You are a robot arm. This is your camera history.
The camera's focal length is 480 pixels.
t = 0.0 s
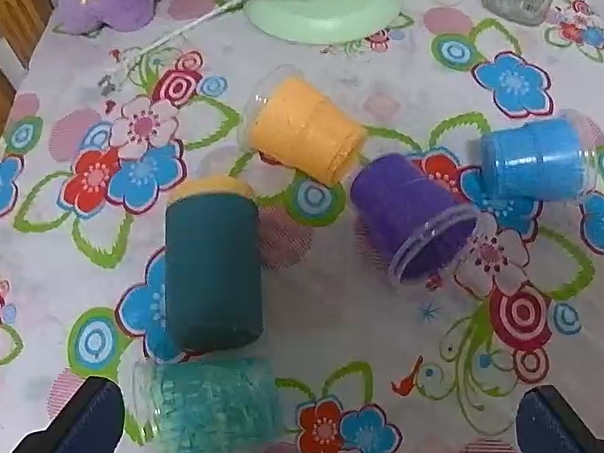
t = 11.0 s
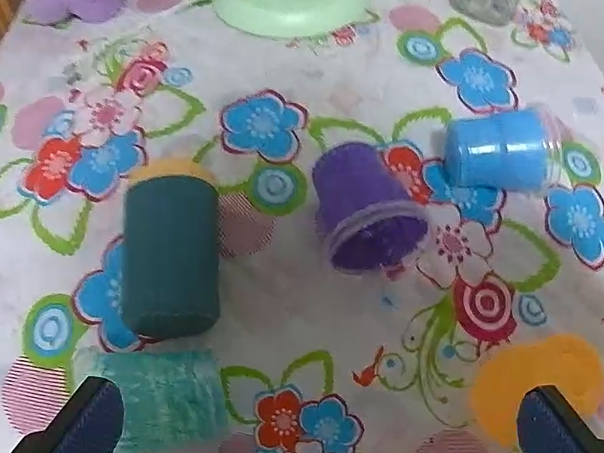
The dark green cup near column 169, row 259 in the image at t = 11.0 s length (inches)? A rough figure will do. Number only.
5
